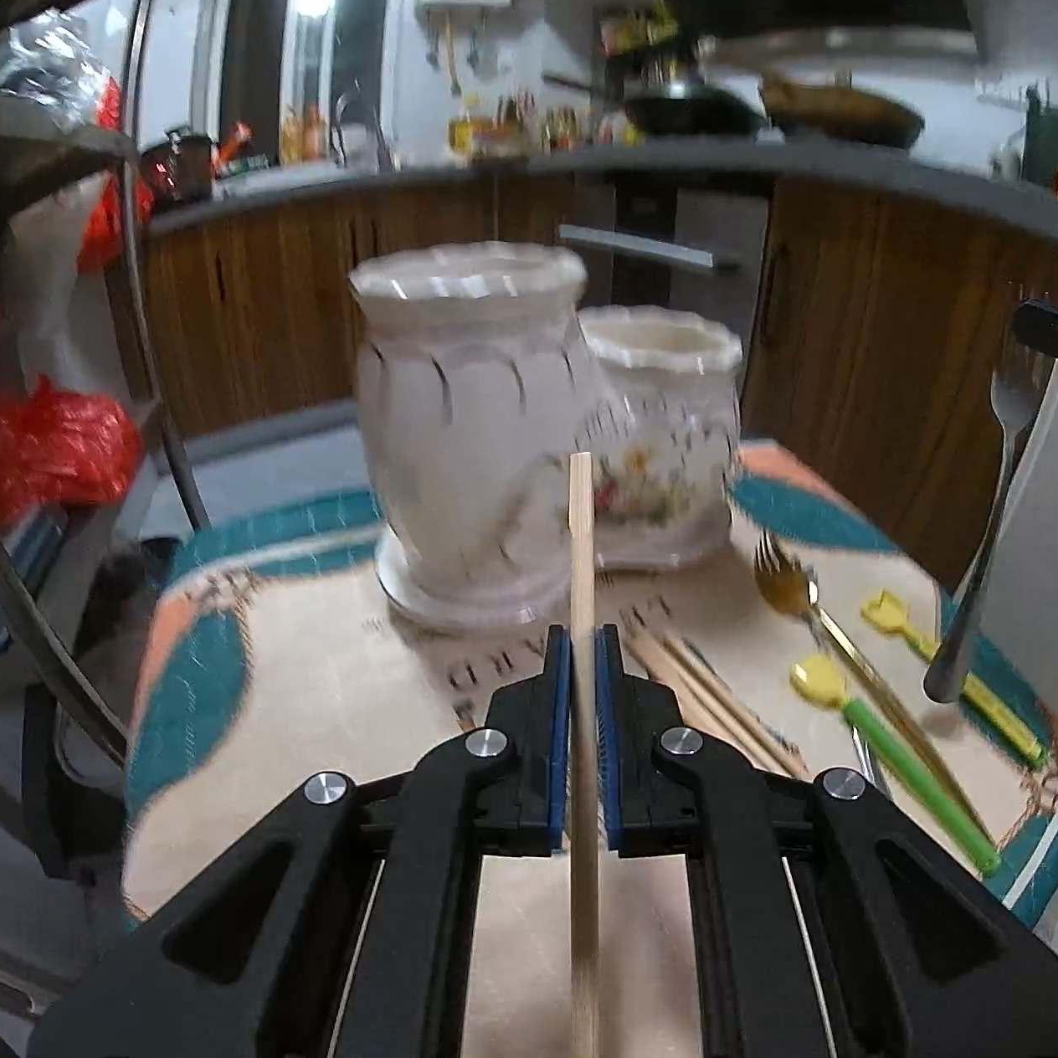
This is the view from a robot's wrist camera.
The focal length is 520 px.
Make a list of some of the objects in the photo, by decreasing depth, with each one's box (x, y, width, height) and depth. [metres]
1. black frying pan: [542, 74, 224, 62], 0.840 m
2. gold fork: [754, 531, 241, 310], 0.250 m
3. yellow plastic spoon: [861, 589, 187, 179], 0.240 m
4. white ceramic jar: [579, 306, 163, 262], 0.206 m
5. yellow plastic spoon: [790, 653, 211, 222], 0.203 m
6. white ceramic jar: [350, 243, 253, 386], 0.154 m

